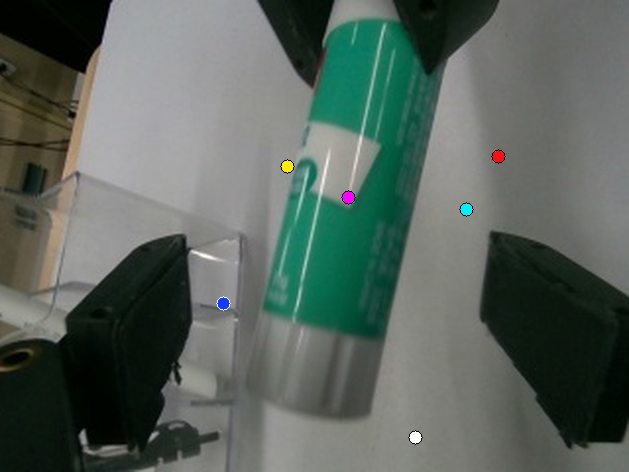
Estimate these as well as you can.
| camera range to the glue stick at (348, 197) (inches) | 3.0 |
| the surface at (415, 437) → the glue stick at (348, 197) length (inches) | 4.0 |
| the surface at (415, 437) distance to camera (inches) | 5.5 |
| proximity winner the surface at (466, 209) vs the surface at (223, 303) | surface at (466, 209) |
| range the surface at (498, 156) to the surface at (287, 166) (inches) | 4.0 |
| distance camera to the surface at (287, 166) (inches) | 8.4 |
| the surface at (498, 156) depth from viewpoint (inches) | 5.8 |
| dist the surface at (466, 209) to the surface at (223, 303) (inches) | 5.1 |
